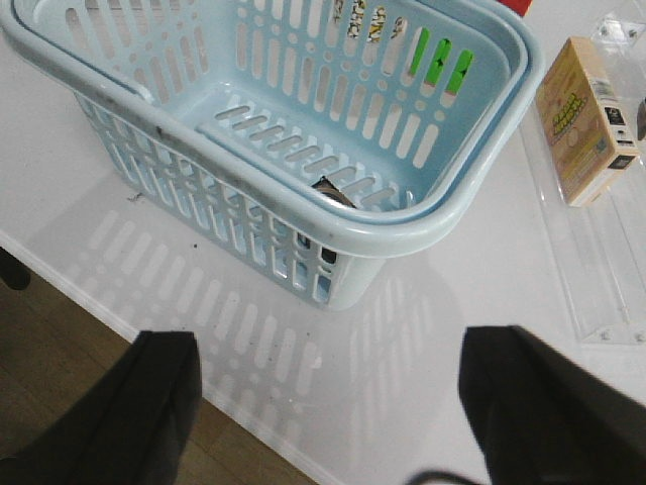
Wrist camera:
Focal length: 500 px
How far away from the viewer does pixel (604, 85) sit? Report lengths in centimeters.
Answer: 47.2 centimetres
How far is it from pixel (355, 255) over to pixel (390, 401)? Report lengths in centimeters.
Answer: 18.4 centimetres
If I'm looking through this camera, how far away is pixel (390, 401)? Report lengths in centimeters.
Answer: 38.7 centimetres
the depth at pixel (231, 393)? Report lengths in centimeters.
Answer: 37.7 centimetres
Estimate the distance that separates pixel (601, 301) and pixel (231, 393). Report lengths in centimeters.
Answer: 33.5 centimetres
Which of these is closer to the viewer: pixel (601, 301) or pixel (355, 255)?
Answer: pixel (355, 255)
